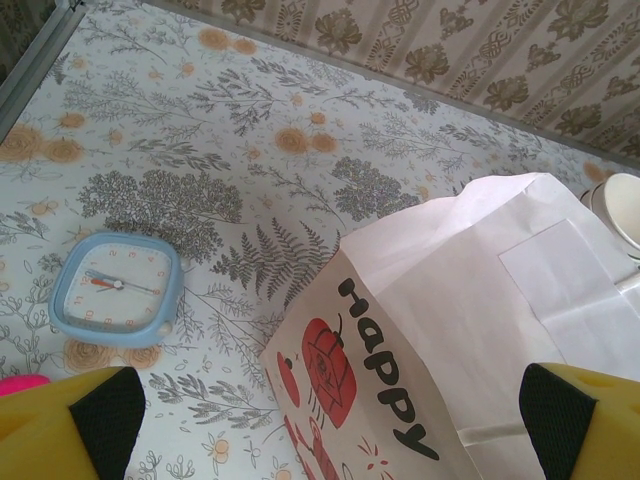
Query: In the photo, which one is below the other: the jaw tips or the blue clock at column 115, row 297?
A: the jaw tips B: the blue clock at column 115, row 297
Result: A
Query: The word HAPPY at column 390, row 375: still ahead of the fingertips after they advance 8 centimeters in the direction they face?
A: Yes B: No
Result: B
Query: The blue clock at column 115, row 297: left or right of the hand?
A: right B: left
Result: B
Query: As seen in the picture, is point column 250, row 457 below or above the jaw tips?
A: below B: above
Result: A
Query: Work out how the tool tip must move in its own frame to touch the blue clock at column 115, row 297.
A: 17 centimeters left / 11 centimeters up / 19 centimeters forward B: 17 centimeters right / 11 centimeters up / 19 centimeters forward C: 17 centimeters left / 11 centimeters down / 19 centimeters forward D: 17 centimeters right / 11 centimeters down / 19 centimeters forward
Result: C
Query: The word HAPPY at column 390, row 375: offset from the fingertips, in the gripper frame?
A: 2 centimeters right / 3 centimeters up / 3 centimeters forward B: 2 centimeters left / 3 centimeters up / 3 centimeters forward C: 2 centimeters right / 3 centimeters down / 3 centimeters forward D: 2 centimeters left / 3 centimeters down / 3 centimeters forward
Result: C
